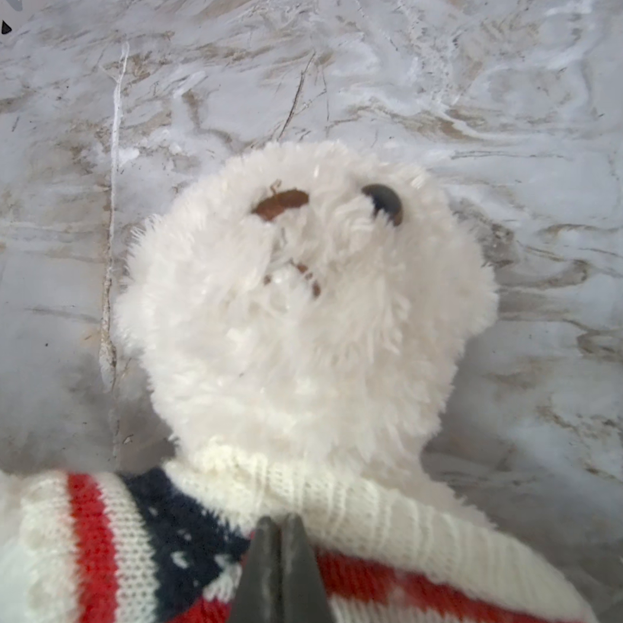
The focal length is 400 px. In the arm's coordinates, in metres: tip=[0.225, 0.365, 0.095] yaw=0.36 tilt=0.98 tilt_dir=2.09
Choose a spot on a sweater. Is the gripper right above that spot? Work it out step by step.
Sweater: at (144, 559)
Going straight down, the gripper lands at: (322, 537)
Offset right in the picture ≈ -0.028 m
Offset up in the picture ≈ -0.004 m
Picture right, in the arm's axes = (cos(yaw), sin(yaw)) = (cos(0.36), sin(0.36)) = (0.936, 0.352)
Picture up, in the arm's axes = (-sin(yaw), cos(yaw)) = (-0.352, 0.936)
Move = offset right × picture right + offset up × picture up = -0.028 × (0.936, 0.352) + (-0.004) × (-0.352, 0.936) = (-0.025, -0.014) m
New position = tip + move = (0.225, 0.365) + (-0.025, -0.014) = (0.200, 0.351) m
Distance to move = √((-0.025)² + (-0.014)²) = 0.029 m
Lined up (within 0.02 m)? 0.029 ≥ 0.02, so no
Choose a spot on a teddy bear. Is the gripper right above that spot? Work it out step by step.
Teddy bear: at (310, 294)
Going straight down, the gripper lands at: (322, 537)
Offset right in the picture ≈ 0.012 m (measured in the arm's xy plane; from this camera angle, the point appears left of the landing spot)
Offset up in the picture ≈ 0.055 m
Picture right, in the arm's axes = (cos(yaw), sin(yaw)) = (cos(0.36), sin(0.36)) = (0.936, 0.352)
Picture up, in the arm's axes = (-sin(yaw), cos(yaw)) = (-0.352, 0.936)
Move = offset right × picture right + offset up × picture up = 0.012 × (0.936, 0.352) + 0.055 × (-0.352, 0.936) = (-0.008, 0.056) m
New position = tip + move = (0.225, 0.365) + (-0.008, 0.056) = (0.217, 0.421) m
Distance to move = √((-0.008)² + 0.056²) = 0.057 m
Lined up (within 0.02 m)? 0.057 ≥ 0.02, so no
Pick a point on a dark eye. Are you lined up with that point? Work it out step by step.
Dark eye: at (381, 198)
Going straight down, the gripper lands at: (322, 537)
Offset right in the picture ≈ 0.036 m
Offset up in the picture ≈ 0.087 m
Picture right, in the arm's axes = (cos(yaw), sin(yaw)) = (cos(0.36), sin(0.36)) = (0.936, 0.352)
Picture up, in the arm's axes = (-sin(yaw), cos(yaw)) = (-0.352, 0.936)
Move = offset right × picture right + offset up × picture up = 0.036 × (0.936, 0.352) + 0.087 × (-0.352, 0.936) = (0.003, 0.094) m
New position = tip + move = (0.225, 0.365) + (0.003, 0.094) = (0.228, 0.459) m
Distance to move = √(0.003² + 0.094²) = 0.094 m
Lined up (within 0.02 m)? 0.094 ≥ 0.02, so no
